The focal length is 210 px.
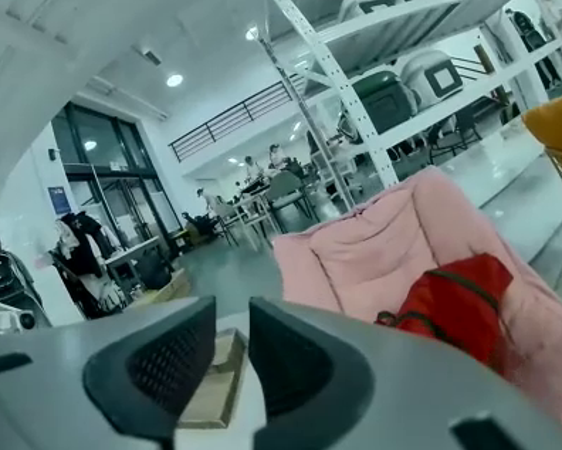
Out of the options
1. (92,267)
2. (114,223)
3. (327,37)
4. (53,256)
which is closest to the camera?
(327,37)

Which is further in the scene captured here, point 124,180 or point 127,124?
point 127,124

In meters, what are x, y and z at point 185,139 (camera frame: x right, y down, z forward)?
(-2.783, -2.515, 5.516)

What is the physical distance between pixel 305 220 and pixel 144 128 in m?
5.414

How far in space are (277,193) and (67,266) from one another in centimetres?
277.9

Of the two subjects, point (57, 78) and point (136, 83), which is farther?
point (136, 83)

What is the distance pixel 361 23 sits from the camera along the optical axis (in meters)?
0.564

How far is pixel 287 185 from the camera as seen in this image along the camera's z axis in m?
2.510

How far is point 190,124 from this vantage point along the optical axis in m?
5.463

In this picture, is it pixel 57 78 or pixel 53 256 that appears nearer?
pixel 57 78

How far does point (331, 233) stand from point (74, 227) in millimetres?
3090

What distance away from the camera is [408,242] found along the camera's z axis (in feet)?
2.166

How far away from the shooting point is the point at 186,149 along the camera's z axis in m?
5.571

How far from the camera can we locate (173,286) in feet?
6.827

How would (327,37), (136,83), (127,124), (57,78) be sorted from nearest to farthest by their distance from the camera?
(327,37) → (57,78) → (136,83) → (127,124)

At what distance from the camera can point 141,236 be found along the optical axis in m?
4.082

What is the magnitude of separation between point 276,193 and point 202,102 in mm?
4857

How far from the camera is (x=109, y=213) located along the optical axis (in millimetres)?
3315

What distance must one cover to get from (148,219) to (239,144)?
3.276 metres

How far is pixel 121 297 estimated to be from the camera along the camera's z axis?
7.674 ft

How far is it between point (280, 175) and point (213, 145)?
409.8 centimetres

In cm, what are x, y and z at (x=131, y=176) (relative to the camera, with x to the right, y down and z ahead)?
(-368.3, -114.0, 433.4)

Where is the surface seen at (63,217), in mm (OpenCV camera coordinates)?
(-2899, 7, 1956)
